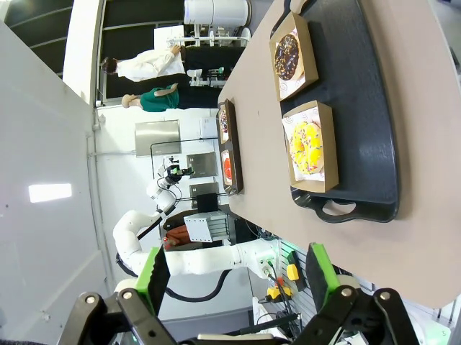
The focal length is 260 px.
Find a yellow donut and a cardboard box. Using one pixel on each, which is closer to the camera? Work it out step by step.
Yellow donut: at (306, 149), depth ≈ 43.0 cm
Cardboard box: at (325, 113), depth ≈ 38.6 cm
Comparison: 38.6 < 43.0
Answer: cardboard box
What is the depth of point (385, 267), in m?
0.30
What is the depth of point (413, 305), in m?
0.38
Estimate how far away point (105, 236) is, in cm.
405.8
